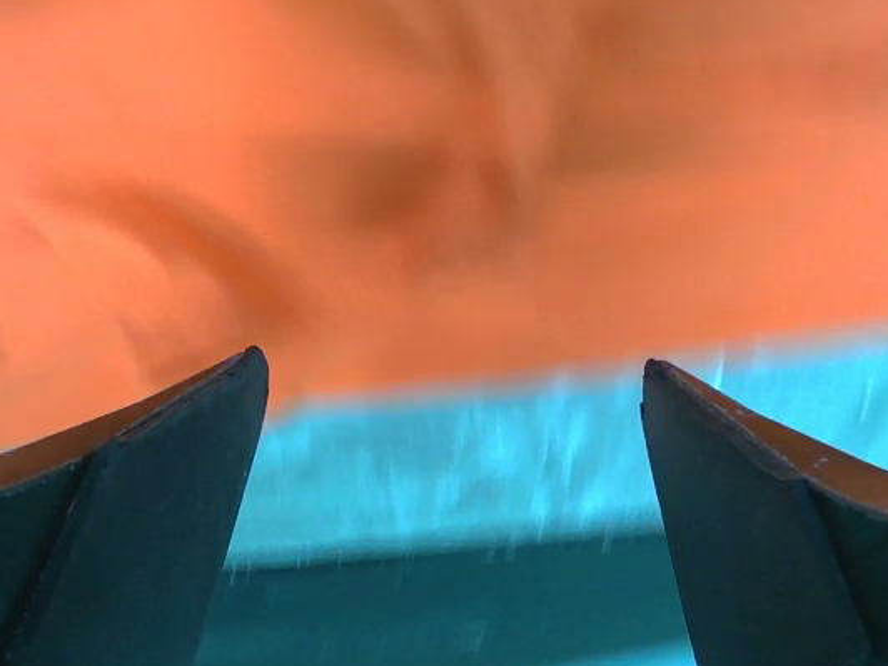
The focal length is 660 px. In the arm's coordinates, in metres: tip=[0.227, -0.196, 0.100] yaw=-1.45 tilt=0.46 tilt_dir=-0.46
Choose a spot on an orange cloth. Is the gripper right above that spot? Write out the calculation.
Orange cloth: at (389, 137)
Going straight down, the gripper lands at: (395, 221)
Offset right in the image ≈ 0.000 m
Offset up in the image ≈ 0.029 m
Image right, in the arm's axes = (cos(yaw), sin(yaw)) = (cos(-1.45), sin(-1.45)) = (0.121, -0.993)
Image up, in the arm's axes = (-sin(yaw), cos(yaw)) = (0.993, 0.121)
Move = offset right × image right + offset up × image up = 0.000 × (0.121, -0.993) + 0.029 × (0.993, 0.121) = (0.029, 0.004) m
New position = tip + move = (0.227, -0.196) + (0.029, 0.004) = (0.256, -0.192) m
Length of the move = √(0.029² + 0.004²) = 0.029 m
Lined up (within 0.02 m)? 0.029 ≥ 0.02, so no
